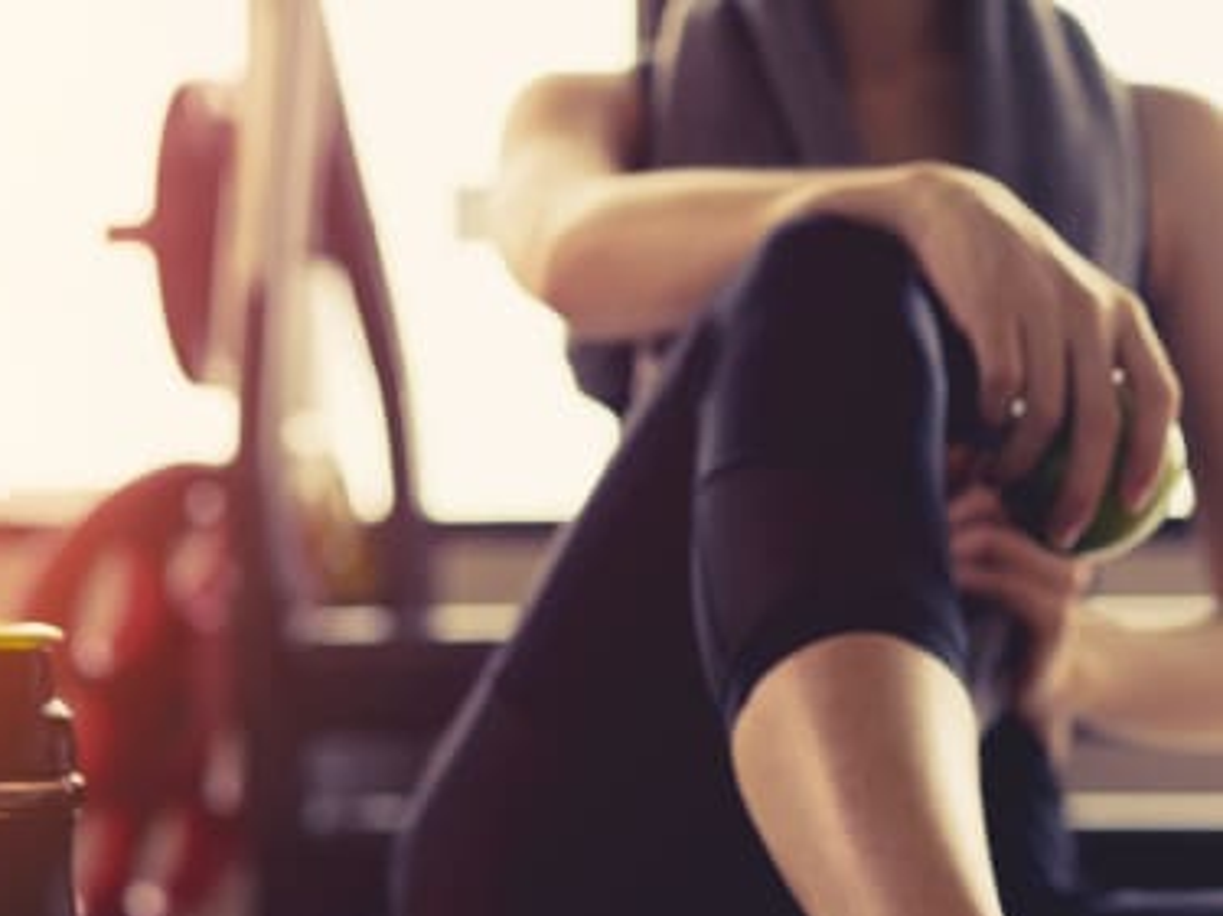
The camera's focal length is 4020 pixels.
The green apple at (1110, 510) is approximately 0.074 m in width.
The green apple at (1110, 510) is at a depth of 1.722 m.
